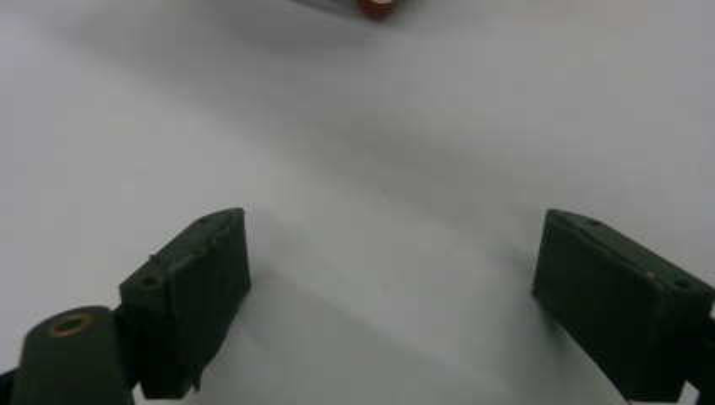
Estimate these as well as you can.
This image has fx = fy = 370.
Input: Please report the distance between the lens and the point at column 31, row 112. Reply in plain English.
Output: It's 5 inches away.
Input: What's the camera depth reading for the point at column 496, row 174? Reply in plain English.
Output: 5 inches or so.
Input: Is it the case that the point at column 693, row 188 lies farther from the camera than the point at column 354, row 340? True or false?
Output: true
